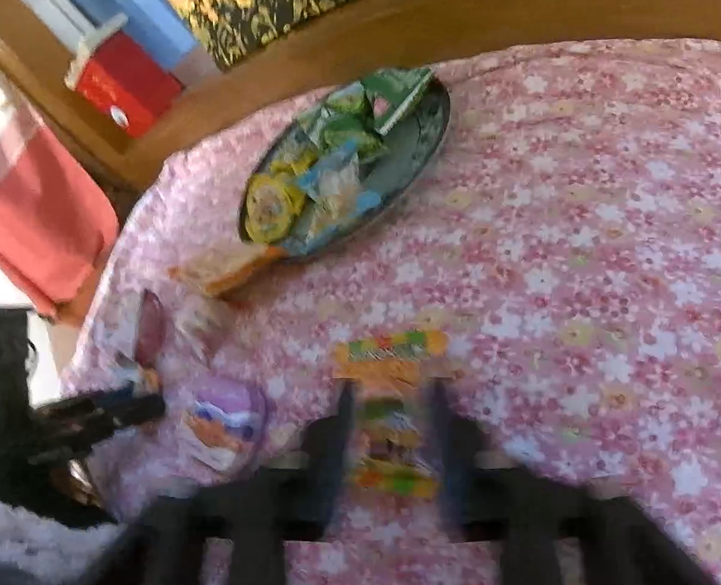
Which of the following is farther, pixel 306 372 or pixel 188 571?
pixel 306 372

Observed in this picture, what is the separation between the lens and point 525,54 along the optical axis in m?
0.18

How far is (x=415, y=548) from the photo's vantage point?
110 millimetres

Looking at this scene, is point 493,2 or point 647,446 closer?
point 647,446

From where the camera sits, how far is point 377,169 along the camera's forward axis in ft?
0.74

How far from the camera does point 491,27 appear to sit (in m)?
0.19

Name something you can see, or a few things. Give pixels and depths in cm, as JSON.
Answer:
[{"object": "colourful striped candy packet", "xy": [391, 408], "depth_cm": 13.0}]

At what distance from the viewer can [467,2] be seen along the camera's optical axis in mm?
179

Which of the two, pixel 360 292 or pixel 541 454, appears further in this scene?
pixel 360 292

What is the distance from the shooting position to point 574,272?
128 millimetres

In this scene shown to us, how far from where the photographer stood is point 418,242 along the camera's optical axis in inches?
7.10

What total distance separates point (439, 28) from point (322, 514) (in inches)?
10.85

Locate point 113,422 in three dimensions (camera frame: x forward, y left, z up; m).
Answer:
(0.195, 0.166, -0.084)

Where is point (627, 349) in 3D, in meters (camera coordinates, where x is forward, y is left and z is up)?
(0.102, -0.091, -0.020)

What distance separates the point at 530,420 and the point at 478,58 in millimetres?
227

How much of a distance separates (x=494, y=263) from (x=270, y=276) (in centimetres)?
13.8

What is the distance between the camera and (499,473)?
72 mm

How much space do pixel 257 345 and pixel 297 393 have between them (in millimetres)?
47
